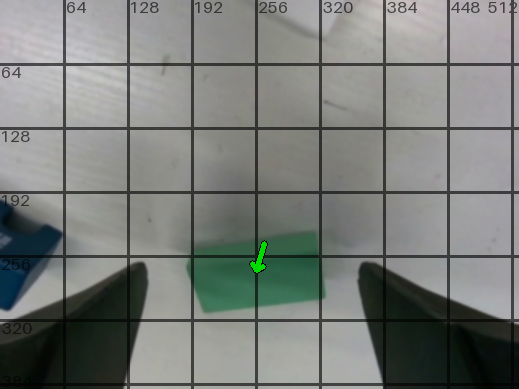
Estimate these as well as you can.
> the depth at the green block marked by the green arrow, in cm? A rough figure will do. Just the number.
15
